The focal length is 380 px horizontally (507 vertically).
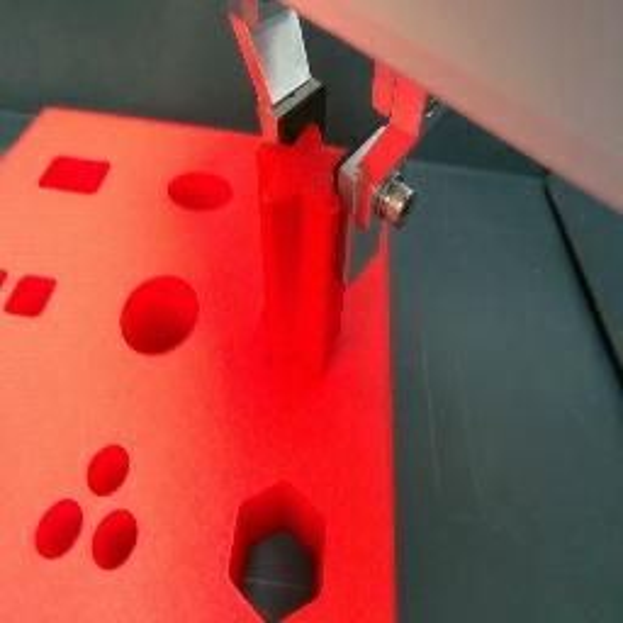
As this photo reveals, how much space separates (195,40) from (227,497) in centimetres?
26.7

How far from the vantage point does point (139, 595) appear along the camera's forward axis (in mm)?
122

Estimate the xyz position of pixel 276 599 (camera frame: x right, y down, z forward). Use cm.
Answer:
(-1.2, 9.5, 16.5)

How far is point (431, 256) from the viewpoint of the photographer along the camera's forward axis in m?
0.277

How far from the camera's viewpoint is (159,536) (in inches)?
5.16

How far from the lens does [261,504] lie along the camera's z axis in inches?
5.87

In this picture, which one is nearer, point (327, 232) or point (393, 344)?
point (327, 232)

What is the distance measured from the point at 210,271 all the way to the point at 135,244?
42 mm

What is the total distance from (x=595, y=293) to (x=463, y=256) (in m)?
0.087

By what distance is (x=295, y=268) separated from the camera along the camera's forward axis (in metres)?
0.134

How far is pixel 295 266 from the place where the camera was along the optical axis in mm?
133

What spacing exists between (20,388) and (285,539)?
123mm

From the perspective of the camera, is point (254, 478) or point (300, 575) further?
point (300, 575)

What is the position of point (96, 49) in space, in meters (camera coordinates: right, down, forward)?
(-0.167, -0.158, 0.302)

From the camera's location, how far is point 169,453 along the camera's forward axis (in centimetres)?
14.5

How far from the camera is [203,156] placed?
23.5 cm

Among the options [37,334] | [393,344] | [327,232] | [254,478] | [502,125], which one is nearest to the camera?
[502,125]

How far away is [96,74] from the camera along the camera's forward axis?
311 millimetres

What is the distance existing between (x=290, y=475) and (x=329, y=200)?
7.9cm

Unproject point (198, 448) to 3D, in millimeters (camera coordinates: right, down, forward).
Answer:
(-41, 40, 147)

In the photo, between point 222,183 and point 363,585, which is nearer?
point 363,585

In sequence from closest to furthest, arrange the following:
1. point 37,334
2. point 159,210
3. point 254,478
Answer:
point 254,478 < point 37,334 < point 159,210

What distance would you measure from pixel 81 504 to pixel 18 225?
12.9cm
